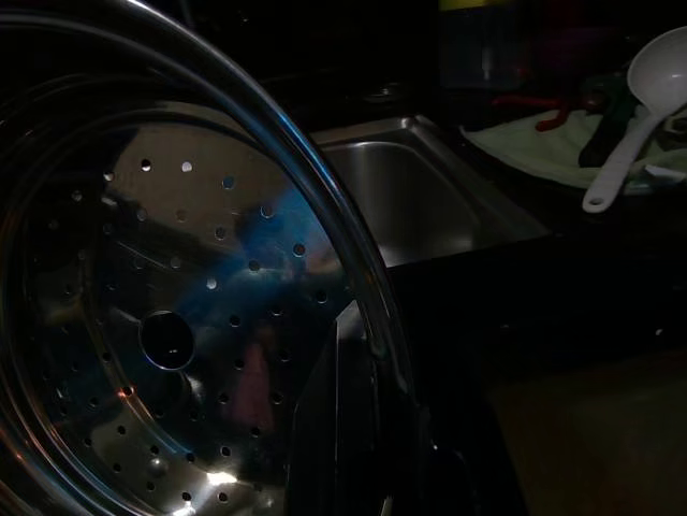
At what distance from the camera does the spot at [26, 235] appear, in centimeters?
14.6 cm.
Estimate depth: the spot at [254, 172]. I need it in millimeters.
123 mm.
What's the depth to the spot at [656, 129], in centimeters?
31.6 cm.
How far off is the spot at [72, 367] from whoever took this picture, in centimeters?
15.5 cm.
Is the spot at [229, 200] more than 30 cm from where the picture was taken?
No.
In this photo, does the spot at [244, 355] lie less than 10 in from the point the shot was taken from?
Yes.
